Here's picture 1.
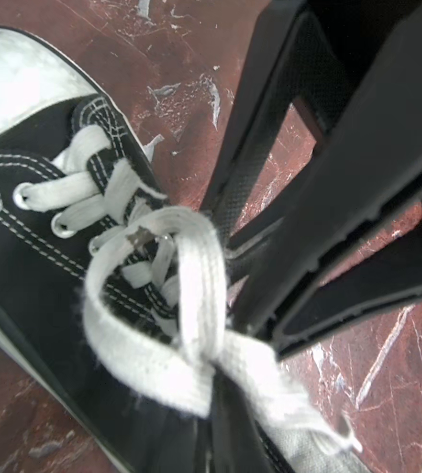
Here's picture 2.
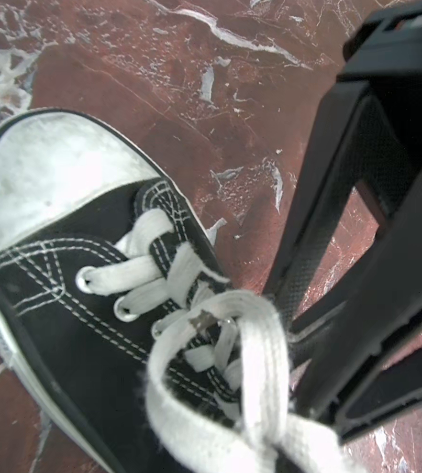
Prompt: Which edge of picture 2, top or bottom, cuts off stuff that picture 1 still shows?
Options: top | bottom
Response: bottom

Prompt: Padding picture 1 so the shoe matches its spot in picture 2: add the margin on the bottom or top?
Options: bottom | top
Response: top

